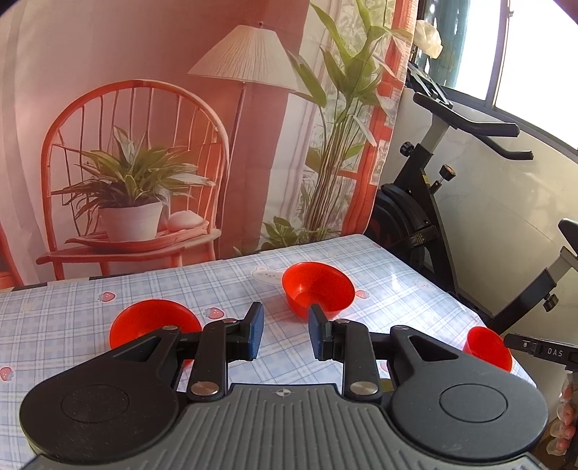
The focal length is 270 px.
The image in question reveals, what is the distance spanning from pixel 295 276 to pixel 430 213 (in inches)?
22.43

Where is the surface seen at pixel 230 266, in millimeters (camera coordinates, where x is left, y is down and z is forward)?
(95, 40, 470)

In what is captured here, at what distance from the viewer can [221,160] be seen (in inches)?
20.27

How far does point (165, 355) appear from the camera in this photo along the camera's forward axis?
72mm

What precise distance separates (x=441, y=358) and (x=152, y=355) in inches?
3.54

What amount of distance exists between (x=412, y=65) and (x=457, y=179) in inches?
18.64

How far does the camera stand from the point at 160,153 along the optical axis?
1.439 feet

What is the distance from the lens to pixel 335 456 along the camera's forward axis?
1.50 inches

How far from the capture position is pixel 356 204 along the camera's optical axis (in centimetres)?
77.9

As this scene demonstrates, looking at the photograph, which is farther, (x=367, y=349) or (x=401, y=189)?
(x=401, y=189)

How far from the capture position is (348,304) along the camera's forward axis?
1.225ft

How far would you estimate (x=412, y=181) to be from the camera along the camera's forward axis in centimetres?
78.7

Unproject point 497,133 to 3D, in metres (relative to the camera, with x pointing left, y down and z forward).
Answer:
(-0.439, -0.224, 0.387)

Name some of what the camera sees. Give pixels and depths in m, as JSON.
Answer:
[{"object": "blue plaid cloth", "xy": [253, 274], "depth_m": 0.459}, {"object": "printed backdrop", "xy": [144, 126], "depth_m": 0.395}]

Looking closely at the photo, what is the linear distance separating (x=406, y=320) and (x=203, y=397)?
1.447 feet

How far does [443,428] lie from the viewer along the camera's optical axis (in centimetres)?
3.9

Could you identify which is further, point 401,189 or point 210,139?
point 401,189
